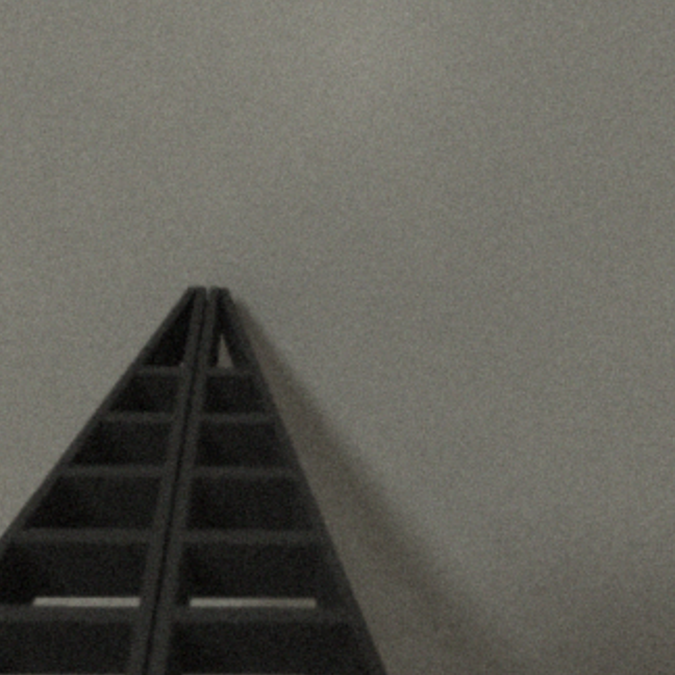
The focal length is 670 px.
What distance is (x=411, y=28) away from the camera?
0.107m

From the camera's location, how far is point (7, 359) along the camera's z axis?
0.500 feet

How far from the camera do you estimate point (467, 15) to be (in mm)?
105

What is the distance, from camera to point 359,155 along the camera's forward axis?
0.118 metres

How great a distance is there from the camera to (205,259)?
0.133 metres

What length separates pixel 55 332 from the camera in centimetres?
14.7

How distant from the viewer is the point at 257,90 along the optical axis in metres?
0.116
